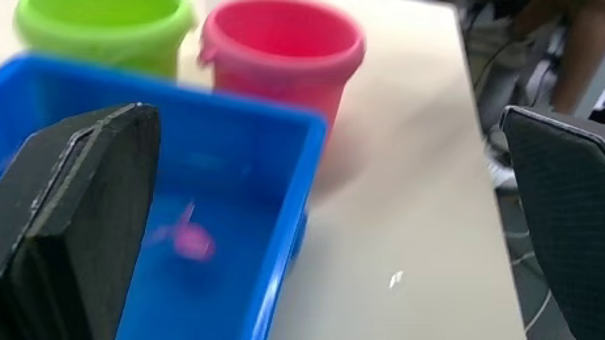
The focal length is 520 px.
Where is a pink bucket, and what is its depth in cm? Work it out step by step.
Pixel: (259, 60)
Edges: (204, 25), (352, 74)
Size in the image = sqrt((352 - 204)**2 + (74 - 25)**2) = 156 px
Physical size ~ 10.2 cm
Distance = focal length * physical size / size in the image = 520 * 10.2 / 156 = 34.0 cm
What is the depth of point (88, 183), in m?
0.06
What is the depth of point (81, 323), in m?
0.06
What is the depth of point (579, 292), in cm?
7.5
